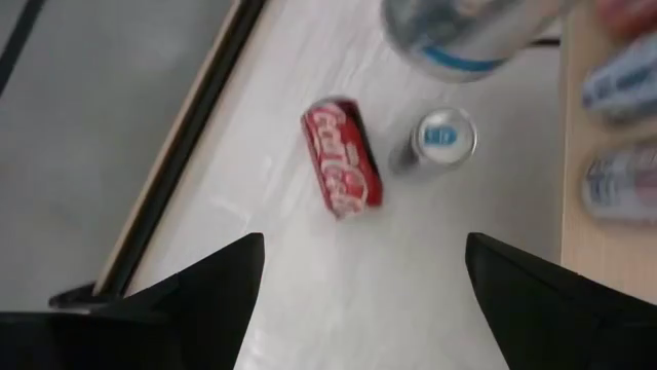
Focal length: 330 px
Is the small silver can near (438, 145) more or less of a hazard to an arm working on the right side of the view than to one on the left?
more
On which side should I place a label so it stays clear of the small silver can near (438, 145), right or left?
left
